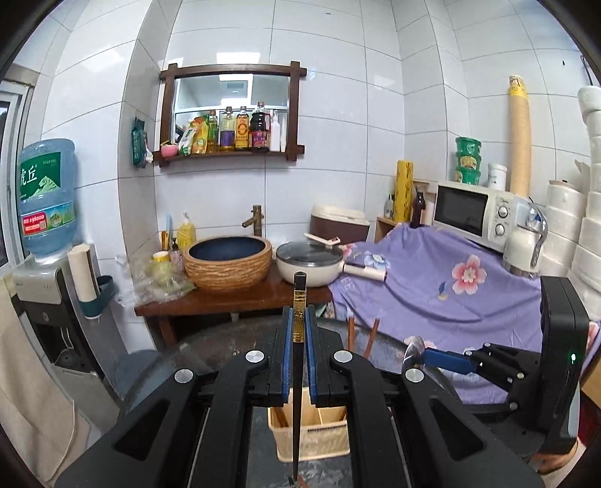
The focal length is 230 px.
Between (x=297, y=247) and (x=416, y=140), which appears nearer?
(x=297, y=247)

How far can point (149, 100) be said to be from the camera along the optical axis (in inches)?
29.17

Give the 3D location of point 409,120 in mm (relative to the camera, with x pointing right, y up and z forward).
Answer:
(709, 855, 1194)

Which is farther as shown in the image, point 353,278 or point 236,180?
point 236,180

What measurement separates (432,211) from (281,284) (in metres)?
0.85

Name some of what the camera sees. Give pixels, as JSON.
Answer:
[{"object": "dark chopstick", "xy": [299, 300]}]

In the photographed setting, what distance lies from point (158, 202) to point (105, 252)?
45.1cm

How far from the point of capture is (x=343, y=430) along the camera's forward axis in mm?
249

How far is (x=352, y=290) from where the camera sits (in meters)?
0.92

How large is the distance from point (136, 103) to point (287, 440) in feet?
3.85

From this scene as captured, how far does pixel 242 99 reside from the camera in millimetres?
986

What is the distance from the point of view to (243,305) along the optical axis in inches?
32.07

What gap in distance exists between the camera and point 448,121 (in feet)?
3.00

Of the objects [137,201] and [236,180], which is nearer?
[137,201]

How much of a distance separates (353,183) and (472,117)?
925 millimetres

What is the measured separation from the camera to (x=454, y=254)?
2.748 feet

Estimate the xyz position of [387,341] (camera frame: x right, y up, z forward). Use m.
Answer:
(0.258, -0.265, 0.614)

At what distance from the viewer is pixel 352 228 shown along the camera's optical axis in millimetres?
1103
